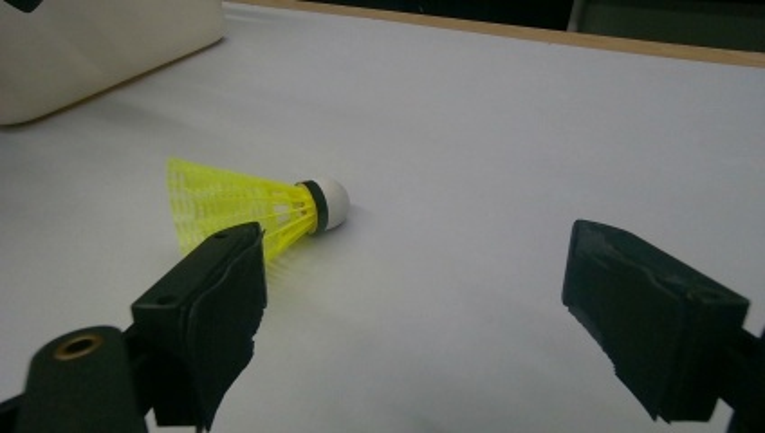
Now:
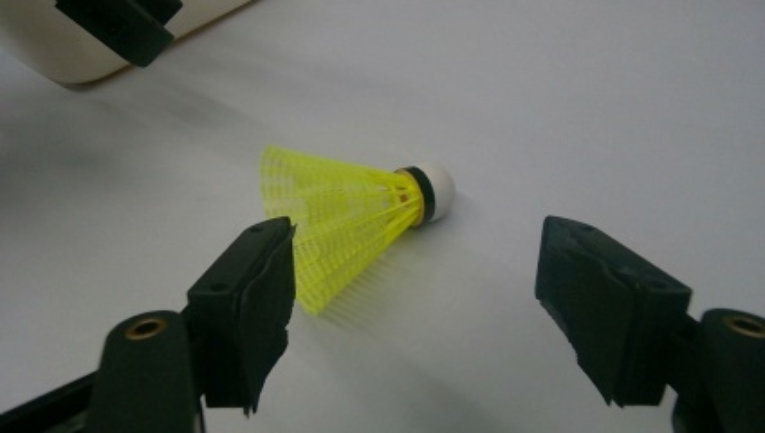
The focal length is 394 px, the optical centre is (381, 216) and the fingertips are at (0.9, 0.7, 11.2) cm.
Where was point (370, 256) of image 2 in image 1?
[271, 260]
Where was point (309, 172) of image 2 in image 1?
[214, 185]
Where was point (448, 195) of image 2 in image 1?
[341, 206]
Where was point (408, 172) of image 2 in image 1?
[305, 185]
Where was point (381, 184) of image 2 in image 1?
[282, 196]
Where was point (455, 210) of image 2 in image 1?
[350, 219]
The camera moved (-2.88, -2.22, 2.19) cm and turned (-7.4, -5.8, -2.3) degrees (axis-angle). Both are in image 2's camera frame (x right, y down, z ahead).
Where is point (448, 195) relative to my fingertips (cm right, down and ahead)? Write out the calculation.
In image 1: (341, 206)
Lens distortion: small
Corrected for the turn = (341, 206) rotated by (7.4, 5.8, 2.3) degrees = (382, 154)
Disparity in x = 382 - 448 = -66 px
Pixels from centre = 382 - 381 = 1 px
Depth = (focal length * move right - pixels from centre * move ahead) / disparity = (394 * (-2.88) - 1 * 2.19) / (-66) = (-1134.72 - 2.19) / (-66) = -1136.91 / (-66) = 17.2 cm
Right of the camera = (x - centre x) * depth / focal length = (448 - 381) * 17.2 / 394 = 2.9 cm
Down from the camera = (y - centre y) * depth / focal length = (195 - 216) * 17.2 / 394 = -0.9 cm
From the fingertips = (right, down, depth) - fingertips = (2.9, -0.9, 17.2) - (0.9, 0.7, 11.2) = (2.0, -1.6, 6.0) cm
Is that point where the fingertips would close? no
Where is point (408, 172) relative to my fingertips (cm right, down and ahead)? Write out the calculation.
In image 1: (305, 185)
Lens distortion: small
Corrected for the turn = (305, 185) rotated by (7.4, 5.8, 2.3) degrees = (347, 132)
Disparity in x = 347 - 408 = -61 px
Pixels from centre = 347 - 381 = -34 px
Depth = (focal length * move right - pixels from centre * move ahead) / disparity = (394 * (-2.88) - (-34) * 2.19) / (-61) = (-1134.72 - (-74.46)) / (-61) = -1060.26 / (-61) = 17.4 cm
Right of the camera = (x - centre x) * depth / focal length = (408 - 381) * 17.4 / 394 = 1.2 cm
Down from the camera = (y - centre y) * depth / focal length = (172 - 216) * 17.4 / 394 = -1.9 cm
From the fingertips = (right, down, depth) - fingertips = (1.2, -1.9, 17.4) - (0.9, 0.7, 11.2) = (0.3, -2.6, 6.2) cm
Is that point where the fingertips would close? no
